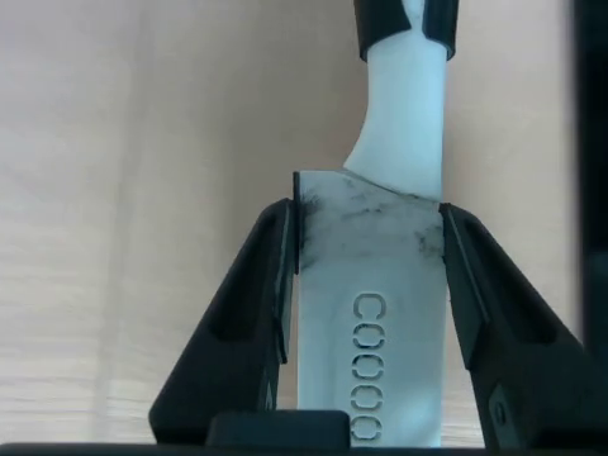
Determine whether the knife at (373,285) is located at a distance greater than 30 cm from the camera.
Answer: no
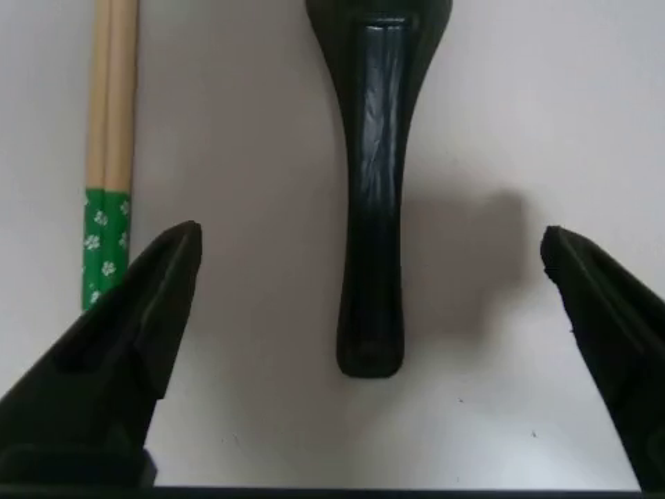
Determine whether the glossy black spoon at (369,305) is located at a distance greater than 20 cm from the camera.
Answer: no
